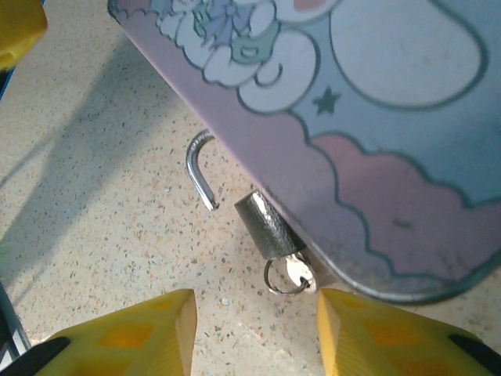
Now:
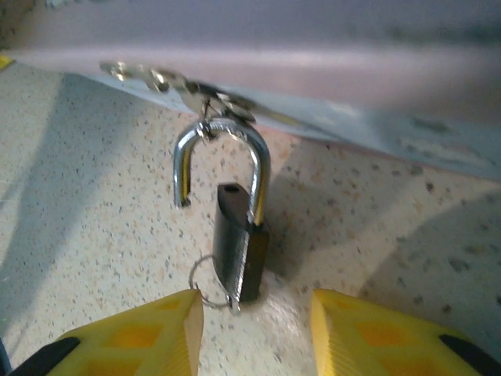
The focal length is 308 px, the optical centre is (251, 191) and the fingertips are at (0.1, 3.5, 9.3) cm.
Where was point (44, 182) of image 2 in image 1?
[80, 139]
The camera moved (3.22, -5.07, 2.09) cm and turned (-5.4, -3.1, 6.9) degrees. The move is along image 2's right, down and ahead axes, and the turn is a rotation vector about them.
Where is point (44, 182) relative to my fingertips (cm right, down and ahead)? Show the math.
Match in image 1: (80, 139)
Lens distortion: small
Corrected for the turn = (80, 139) rotated by (5.4, 3.1, -6.9) degrees = (92, 130)
Disparity in y = 130 - 182 = -52 px
Pixels from centre = 130 - 191 = -61 px
Depth = (focal length * move down - pixels from centre * move ahead) / disparity = (308 * (-5.07) - (-61) * 2.09) / (-52) = (-1561.56 - (-127.49)) / (-52) = -1434.07 / (-52) = 27.6 cm
Right of the camera ≈ -18.9 cm
Down from the camera ≈ -0.8 cm
Offset = (right, down, depth) - fingertips = (-18.9, -0.8, 27.6) - (0.1, 3.5, 9.3) = (-19.0, -4.3, 18.3) cm
If I closed now, would that point be between the fingertips? no
